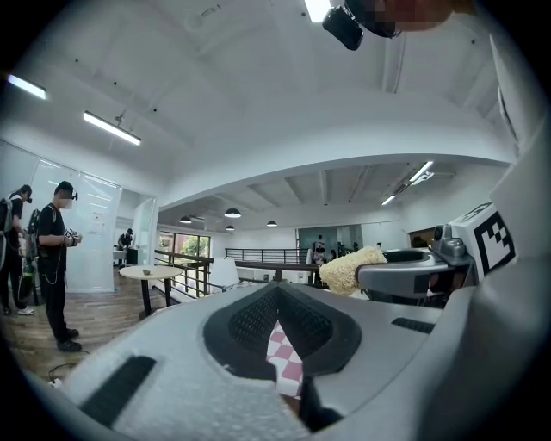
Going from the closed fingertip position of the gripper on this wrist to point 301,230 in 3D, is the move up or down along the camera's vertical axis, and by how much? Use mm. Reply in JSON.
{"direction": "down", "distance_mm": 663}

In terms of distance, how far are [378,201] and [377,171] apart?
311.8 cm

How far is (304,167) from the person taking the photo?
1534mm

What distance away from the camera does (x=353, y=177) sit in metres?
4.435

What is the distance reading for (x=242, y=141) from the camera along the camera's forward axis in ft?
6.594

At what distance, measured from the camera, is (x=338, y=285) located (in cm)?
14.1

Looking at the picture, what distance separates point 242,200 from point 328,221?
15.362 ft

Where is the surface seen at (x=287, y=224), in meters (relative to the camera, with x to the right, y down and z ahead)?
(0.749, 0.371, 7.335)

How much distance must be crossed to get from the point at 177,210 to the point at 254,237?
4439 millimetres

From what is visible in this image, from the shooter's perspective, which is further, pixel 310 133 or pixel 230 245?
pixel 230 245

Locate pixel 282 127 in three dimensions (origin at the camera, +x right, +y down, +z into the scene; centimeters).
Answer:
(12.2, -138.6, 174.1)

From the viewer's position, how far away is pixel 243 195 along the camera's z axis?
235.26 inches

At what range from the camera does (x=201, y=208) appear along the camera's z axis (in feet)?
20.720

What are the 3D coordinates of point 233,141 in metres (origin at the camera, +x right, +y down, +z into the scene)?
(-0.743, -1.381, 2.097)

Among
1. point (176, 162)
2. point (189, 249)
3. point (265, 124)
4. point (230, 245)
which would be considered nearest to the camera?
point (265, 124)

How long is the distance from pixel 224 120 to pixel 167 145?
1.665 m

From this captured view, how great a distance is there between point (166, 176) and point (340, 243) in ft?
25.805

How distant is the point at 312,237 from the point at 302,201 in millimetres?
2060

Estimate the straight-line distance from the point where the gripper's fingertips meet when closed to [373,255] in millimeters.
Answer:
111

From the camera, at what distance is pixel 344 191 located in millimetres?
5600

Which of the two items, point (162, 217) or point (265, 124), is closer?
point (265, 124)

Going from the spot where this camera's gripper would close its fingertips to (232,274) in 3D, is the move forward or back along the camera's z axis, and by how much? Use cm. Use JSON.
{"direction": "forward", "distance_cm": 70.9}

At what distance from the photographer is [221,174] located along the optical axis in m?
2.041

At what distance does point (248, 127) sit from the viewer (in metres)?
2.021

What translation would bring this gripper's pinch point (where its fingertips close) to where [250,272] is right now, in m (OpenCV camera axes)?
(-1.392, 3.130, 7.024)

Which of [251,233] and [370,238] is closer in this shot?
[370,238]

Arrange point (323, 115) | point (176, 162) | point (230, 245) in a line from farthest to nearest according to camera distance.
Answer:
point (230, 245) > point (176, 162) > point (323, 115)
